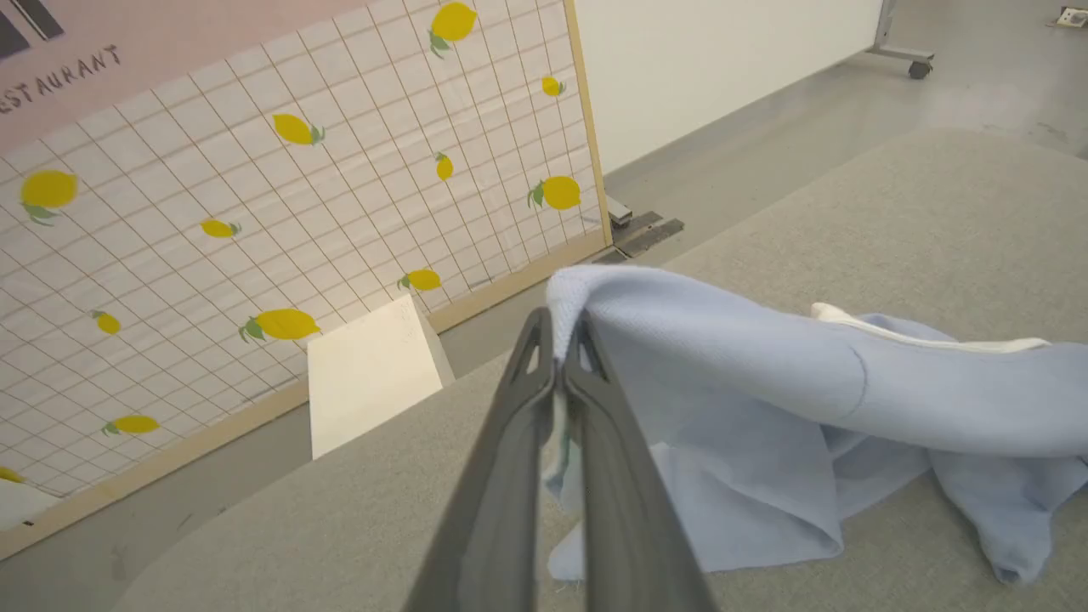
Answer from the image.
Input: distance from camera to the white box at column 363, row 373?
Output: 727mm
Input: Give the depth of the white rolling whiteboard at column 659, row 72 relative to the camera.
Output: 1037mm
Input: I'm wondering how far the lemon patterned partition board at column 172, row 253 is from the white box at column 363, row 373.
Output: 341mm
